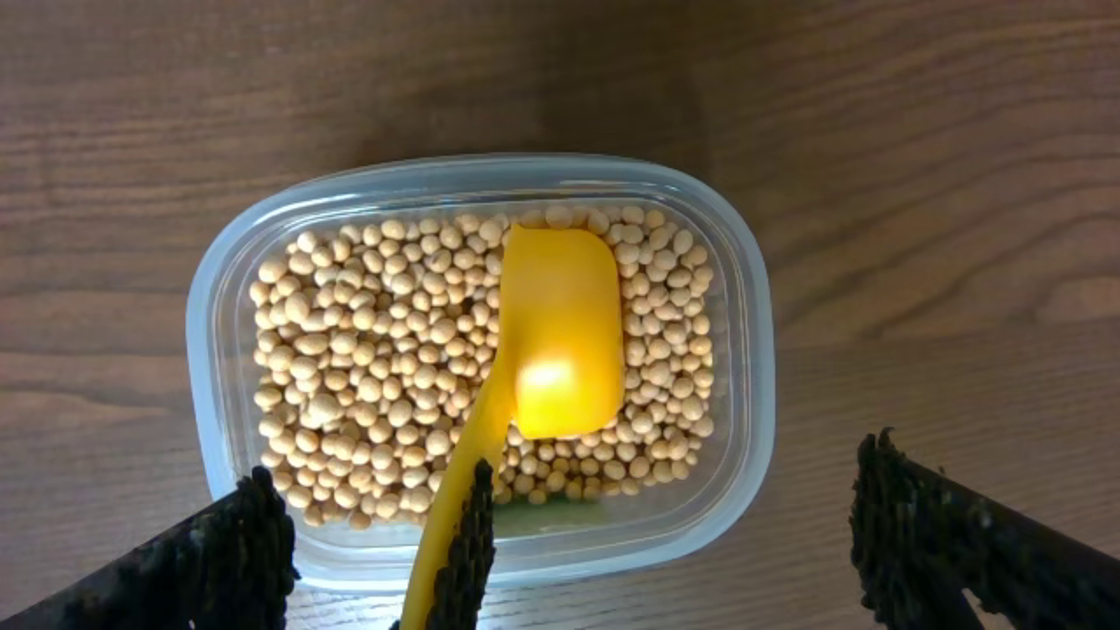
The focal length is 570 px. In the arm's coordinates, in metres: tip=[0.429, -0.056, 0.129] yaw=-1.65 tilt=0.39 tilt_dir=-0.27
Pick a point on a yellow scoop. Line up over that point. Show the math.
Yellow scoop: pixel (553, 382)
Going straight down, the gripper lands at: (538, 428)
Error right in the image ≈ 0.004 m
Error up in the image ≈ 0.013 m
Image right, in the arm's axes = (cos(yaw), sin(yaw)) = (cos(-1.65), sin(-1.65)) = (-0.079, -0.997)
Image up, in the arm's axes = (-sin(yaw), cos(yaw)) = (0.997, -0.079)
Move = error right * image right + error up * image up = 0.004 * (-0.079, -0.997) + 0.013 * (0.997, -0.079) = (0.013, -0.005) m
Goal = tip + move = (0.429, -0.056) + (0.013, -0.005) = (0.442, -0.061) m
Distance to move = sqrt(0.013^2 + (-0.005)^2) = 0.014 m
Lined up already (within 0.02 m)? 0.014 < 0.02, so yes
